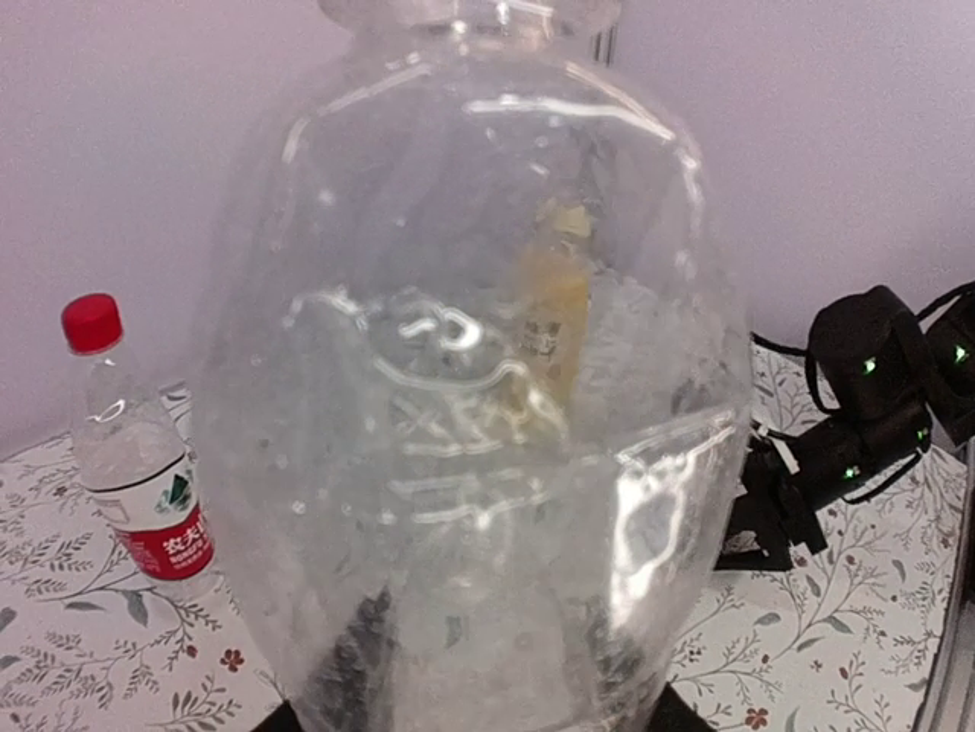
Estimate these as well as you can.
### Would a small rightward shift of the gripper, as seen by the wrist camera, take it away from or toward the red cap near (89, 319)?
away from

### Suppose the picture is shown in a mirror. Does the labelled bottle near (130, 449) then appear on the right?
yes

